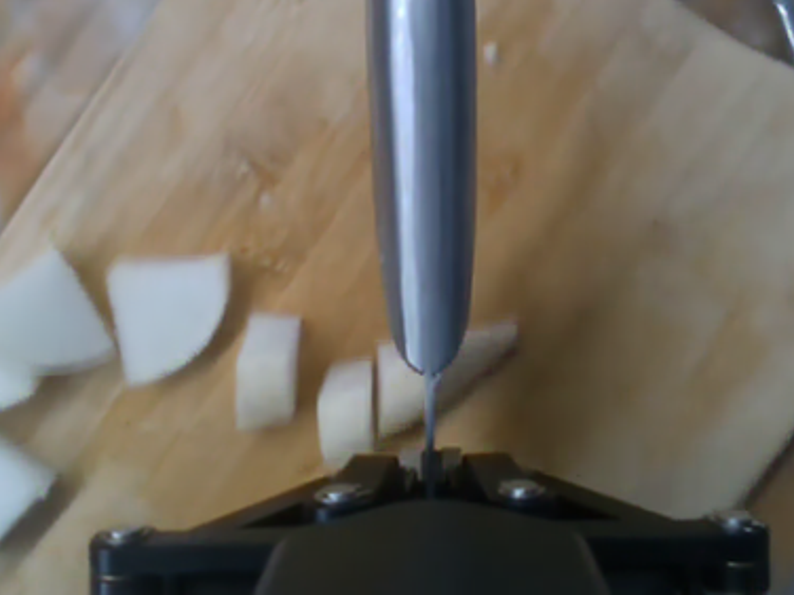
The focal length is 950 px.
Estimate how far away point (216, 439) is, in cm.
29.8
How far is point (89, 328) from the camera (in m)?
0.28
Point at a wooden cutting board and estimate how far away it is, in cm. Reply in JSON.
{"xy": [710, 224], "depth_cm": 29.6}
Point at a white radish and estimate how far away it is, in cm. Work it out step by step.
Pixel: (167, 292)
Endpoints: (168, 260), (173, 372)
Span in the image = √((173 - 168)² + (372 - 260)²) = 112 px
Physical span ≈ 3.4 cm
Distance from the camera = focal length · physical span / span in the image = 950 · 3.4 / 112 = 28.8 cm
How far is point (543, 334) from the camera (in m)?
0.30
